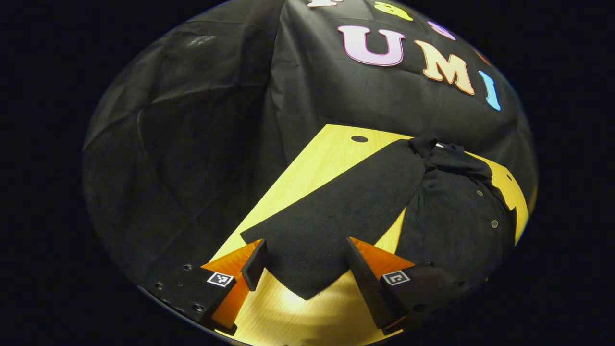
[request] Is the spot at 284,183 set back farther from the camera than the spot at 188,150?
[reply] No
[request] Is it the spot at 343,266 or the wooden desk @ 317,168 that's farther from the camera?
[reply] The wooden desk @ 317,168
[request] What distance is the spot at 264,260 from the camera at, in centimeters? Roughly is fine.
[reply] Approx. 11 cm
